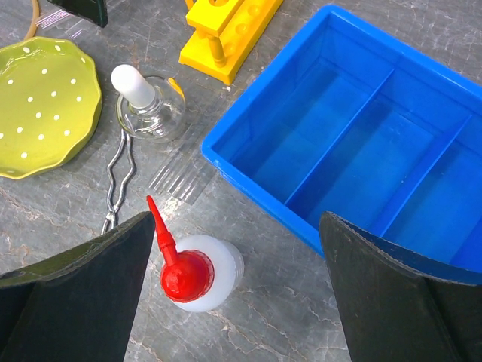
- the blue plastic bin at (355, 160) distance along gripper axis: 6 in
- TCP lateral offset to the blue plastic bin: right by 5 in
